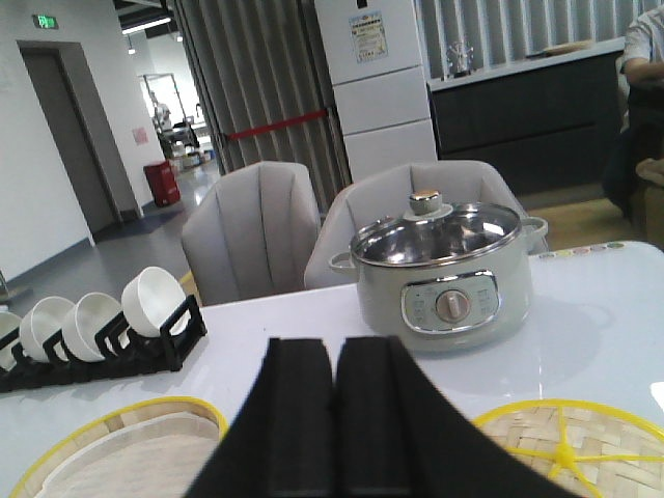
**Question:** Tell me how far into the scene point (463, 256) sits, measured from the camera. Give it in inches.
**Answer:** 24.4in or so.

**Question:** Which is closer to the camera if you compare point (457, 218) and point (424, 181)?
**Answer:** Point (457, 218) is closest.

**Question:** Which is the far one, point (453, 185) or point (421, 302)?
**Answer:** The more distant is point (453, 185).

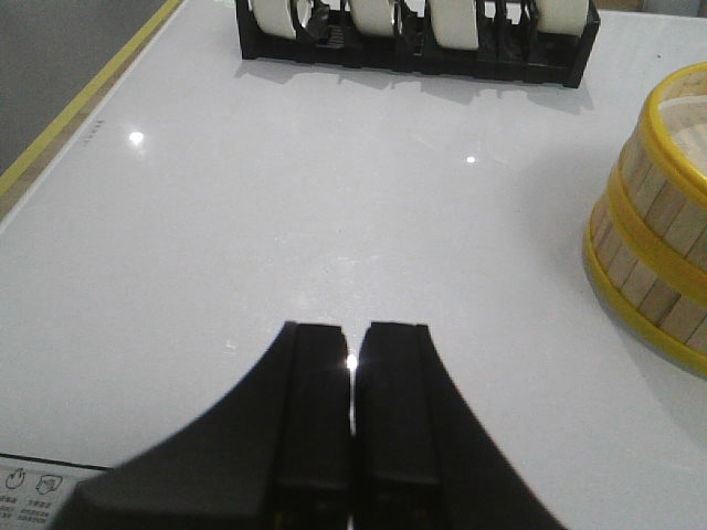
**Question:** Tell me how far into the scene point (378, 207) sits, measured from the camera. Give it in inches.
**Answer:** 19.0in or so.

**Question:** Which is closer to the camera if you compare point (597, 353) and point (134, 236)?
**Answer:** Point (597, 353) is closest.

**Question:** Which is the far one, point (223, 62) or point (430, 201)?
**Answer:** The more distant is point (223, 62).

